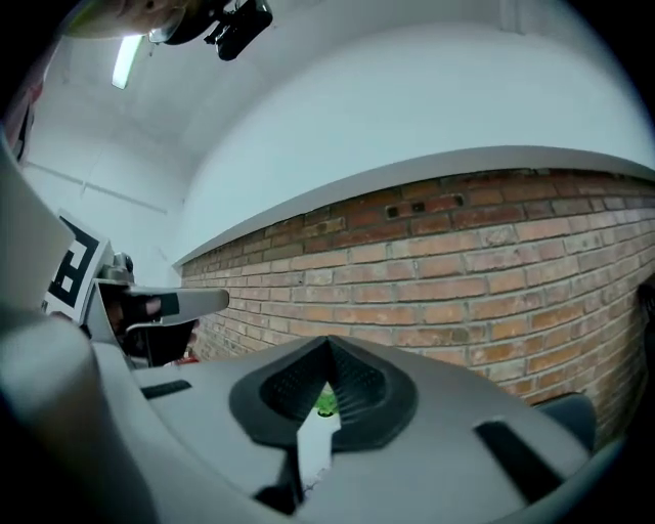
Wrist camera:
Query: Is the spot at pixel (245, 126) or the spot at pixel (201, 194) the nearer one?
A: the spot at pixel (245, 126)
B: the spot at pixel (201, 194)
Result: A
Query: Compare the depth of the spot at pixel (330, 216) and the spot at pixel (265, 242); which is closer to the camera?
A: the spot at pixel (265, 242)
B: the spot at pixel (330, 216)
Result: B
Query: Does the spot at pixel (246, 290) appear closer to the camera than the spot at pixel (330, 155) in this picture?
A: No
B: Yes
Result: A
Query: Camera-to-spot at pixel (238, 220) range?
A: 58 centimetres
B: 29 centimetres
C: 116 centimetres
Result: A
Query: Say how far the spot at pixel (330, 216) is from the spot at pixel (330, 155).
A: 4 centimetres
B: 9 centimetres
C: 43 centimetres
D: 20 centimetres
Result: D
Query: In the actual world, the spot at pixel (245, 126) is how far from the spot at pixel (265, 242)?
A: 107 centimetres
B: 190 centimetres
Result: A
